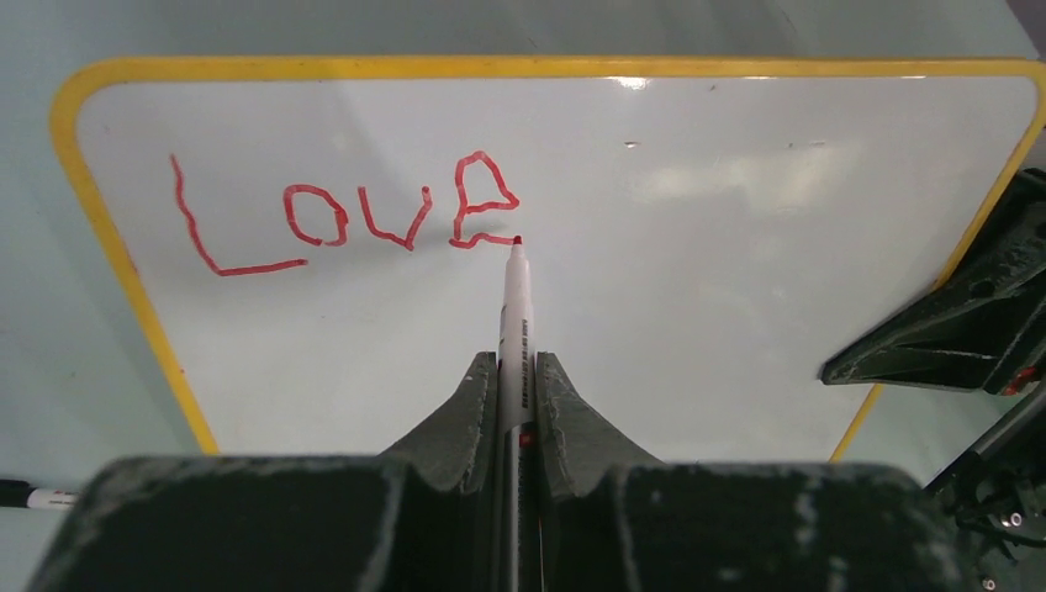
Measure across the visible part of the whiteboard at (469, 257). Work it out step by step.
True size ≈ 35.2 cm
Edges: (107, 255), (955, 260)
Size in pixels = √((955 - 107)² + (260 - 255)²) = 848 px
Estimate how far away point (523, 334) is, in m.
0.140
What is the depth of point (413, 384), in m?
0.232
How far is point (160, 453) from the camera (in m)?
0.320
